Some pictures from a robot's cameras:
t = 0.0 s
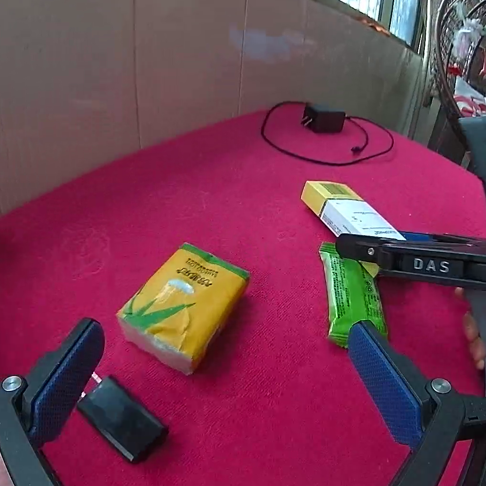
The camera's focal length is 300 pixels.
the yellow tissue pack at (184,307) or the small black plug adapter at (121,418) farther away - The yellow tissue pack
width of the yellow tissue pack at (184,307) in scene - 0.052 m
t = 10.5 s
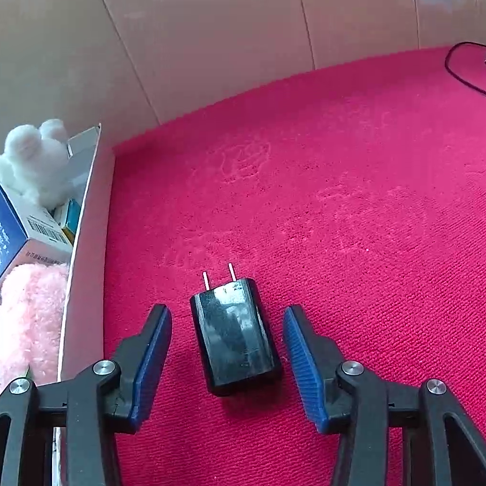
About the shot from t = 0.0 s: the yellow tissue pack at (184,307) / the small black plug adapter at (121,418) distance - 0.070 m
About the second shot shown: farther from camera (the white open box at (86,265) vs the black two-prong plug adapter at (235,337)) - The white open box
